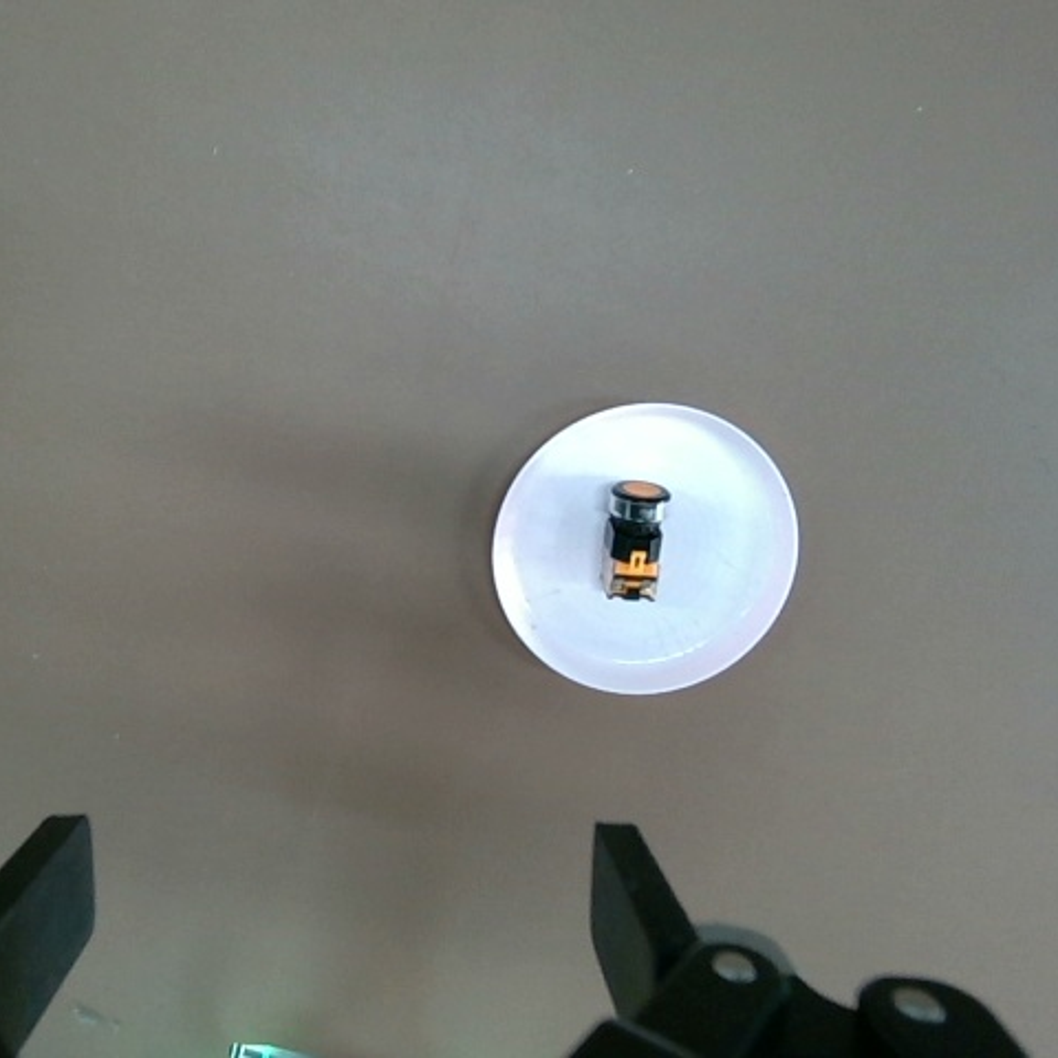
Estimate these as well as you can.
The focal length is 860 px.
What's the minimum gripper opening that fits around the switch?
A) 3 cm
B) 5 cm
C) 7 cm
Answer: A
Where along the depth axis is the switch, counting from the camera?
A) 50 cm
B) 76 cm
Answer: A
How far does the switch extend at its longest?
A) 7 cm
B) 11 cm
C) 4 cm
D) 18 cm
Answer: A
